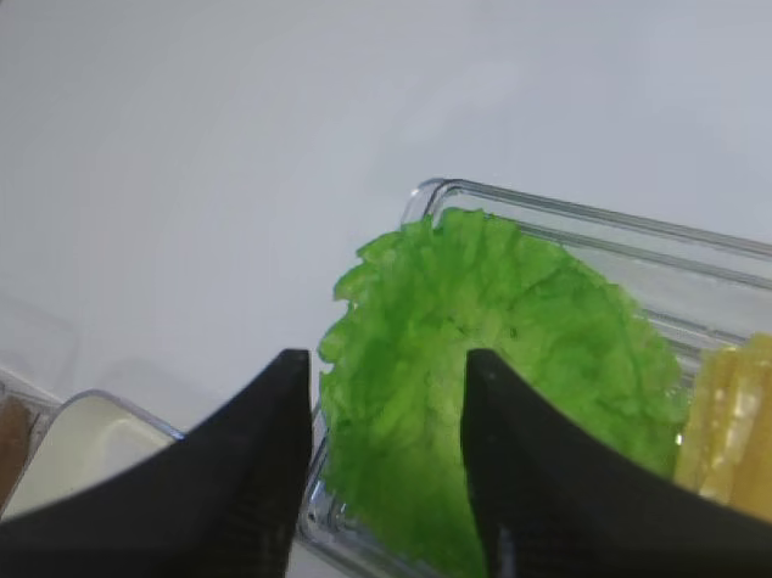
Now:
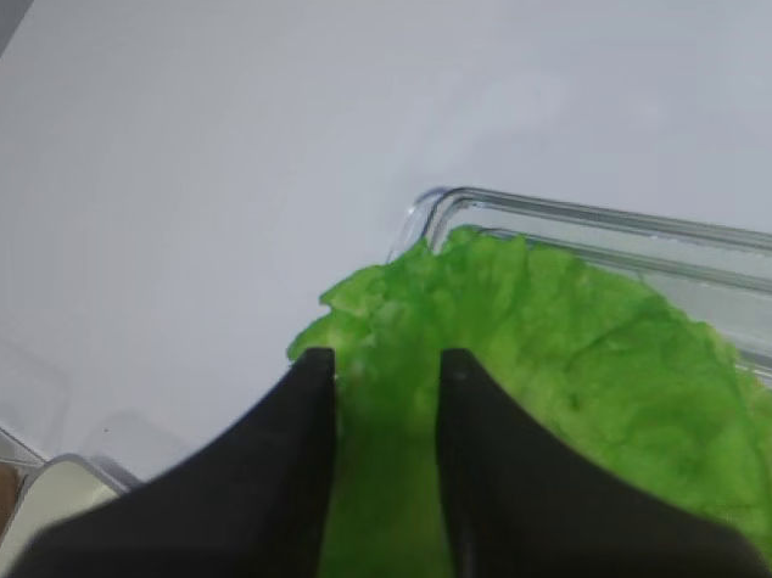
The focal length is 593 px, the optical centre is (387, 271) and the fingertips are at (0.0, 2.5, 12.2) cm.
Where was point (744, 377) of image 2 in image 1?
[641, 323]
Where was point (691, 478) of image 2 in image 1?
[591, 380]
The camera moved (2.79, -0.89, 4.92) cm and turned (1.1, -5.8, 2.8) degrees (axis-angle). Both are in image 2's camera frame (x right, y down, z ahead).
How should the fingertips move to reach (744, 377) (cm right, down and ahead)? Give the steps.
Match in image 1: (641, 323)
Lens distortion: small
Corrected for the turn = (641, 323) rotated by (-1.1, 5.8, -2.8) degrees = (719, 323)
Disparity in y = 323 - 377 = -54 px
Pixels from centre = 323 - 271 = 52 px
Depth = (focal length * move down - pixels from centre * move ahead) / disparity = (593 * (-0.89) - 52 * 4.92) / (-54) = (-527.77 - 255.84) / (-54) = -783.61 / (-54) = 14.5 cm
Right of the camera = (x - centre x) * depth / focal length = (744 - 387) * 14.5 / 593 = 8.7 cm
Down from the camera = (y - centre y) * depth / focal length = (377 - 271) * 14.5 / 593 = 2.6 cm
Offset = (right, down, depth) - fingertips = (8.7, 2.6, 14.5) - (0.0, 2.5, 12.2) = (8.7, 0.1, 2.3) cm
Between the fingers? no
